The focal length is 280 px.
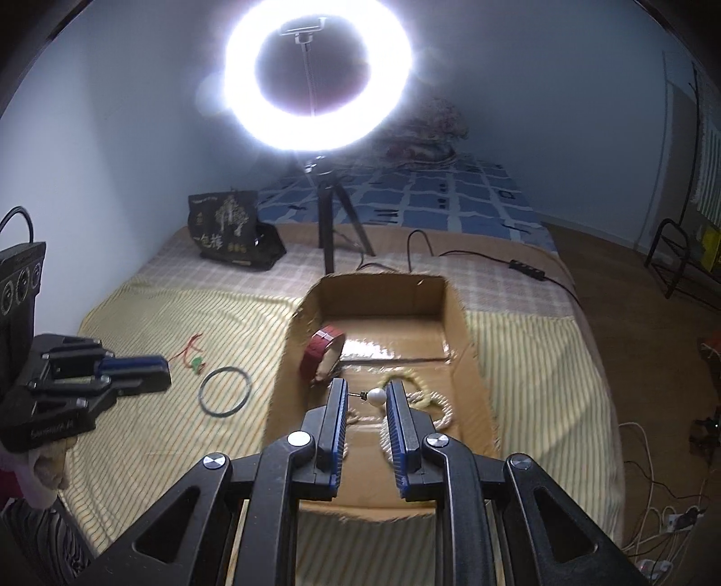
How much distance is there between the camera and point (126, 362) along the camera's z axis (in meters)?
0.137

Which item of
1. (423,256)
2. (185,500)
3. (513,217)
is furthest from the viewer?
(513,217)

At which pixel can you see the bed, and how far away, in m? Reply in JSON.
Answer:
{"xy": [135, 316], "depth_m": 0.411}

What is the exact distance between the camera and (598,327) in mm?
773

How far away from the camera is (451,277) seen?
0.436 metres

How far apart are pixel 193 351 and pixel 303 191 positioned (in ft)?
2.347

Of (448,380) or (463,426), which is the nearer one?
(463,426)

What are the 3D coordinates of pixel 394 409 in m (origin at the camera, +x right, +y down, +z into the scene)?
(0.012, 0.038, 0.104)

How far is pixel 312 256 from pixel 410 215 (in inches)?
11.96

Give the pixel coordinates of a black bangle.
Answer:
[224,392]

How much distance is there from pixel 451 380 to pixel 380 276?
151 millimetres

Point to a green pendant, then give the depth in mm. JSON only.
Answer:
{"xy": [196, 362], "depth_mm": 331}

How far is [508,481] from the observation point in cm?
6.1

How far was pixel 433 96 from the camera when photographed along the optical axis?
0.832m

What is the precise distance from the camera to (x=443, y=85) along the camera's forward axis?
3.503 ft

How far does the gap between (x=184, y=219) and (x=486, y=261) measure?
823 mm

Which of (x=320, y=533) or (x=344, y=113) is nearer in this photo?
(x=320, y=533)

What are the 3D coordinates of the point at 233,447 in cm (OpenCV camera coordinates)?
(-13.6, 14.1, 24.5)

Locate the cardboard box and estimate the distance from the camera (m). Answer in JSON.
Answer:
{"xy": [464, 343], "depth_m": 0.268}

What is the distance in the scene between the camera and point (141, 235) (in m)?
0.547

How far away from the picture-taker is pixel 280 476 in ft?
0.210
